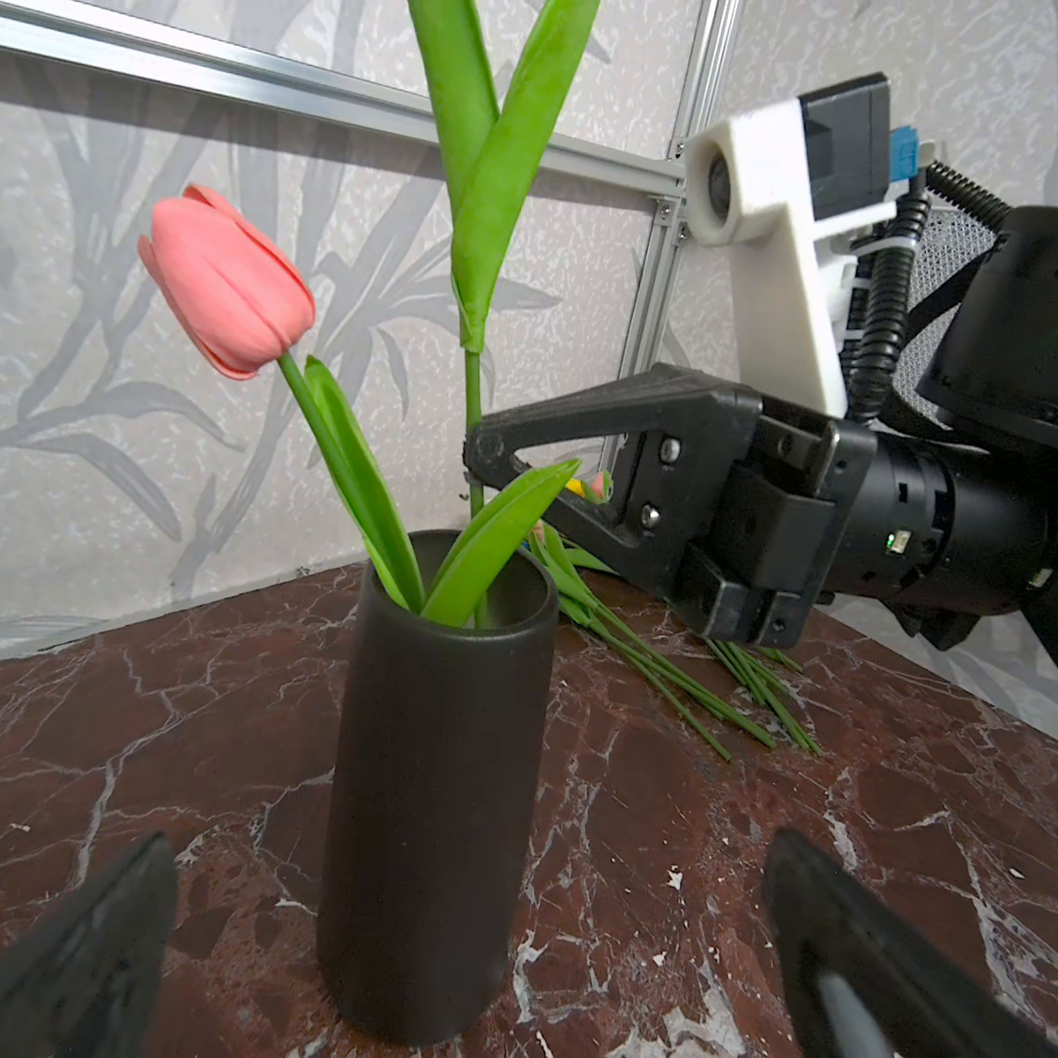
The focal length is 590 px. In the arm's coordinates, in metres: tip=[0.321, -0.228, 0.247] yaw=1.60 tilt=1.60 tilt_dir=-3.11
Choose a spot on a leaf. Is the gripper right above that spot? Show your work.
Leaf: pixel (501, 540)
Spot straight below the gripper: below the image
Error right in the image ≈ 0.012 m
Error up in the image ≈ 0.106 m
Image right, in the arm's axes = (cos(yaw), sin(yaw)) = (cos(1.60), sin(1.60)) = (-0.029, 1.000)
Image up, in the arm's axes = (-sin(yaw), cos(yaw)) = (-1.000, -0.029)
Move = error right × image right + error up × image up = 0.012 × (-0.029, 1.000) + 0.106 × (-1.000, -0.029) = (-0.106, 0.009) m
Goal = tip + move = (0.321, -0.228) + (-0.106, 0.009) = (0.215, -0.219) m
Length of the move = √((-0.106)² + 0.009²) = 0.106 m
Lined up (within 0.02 m)? 0.106 ≥ 0.02, so no
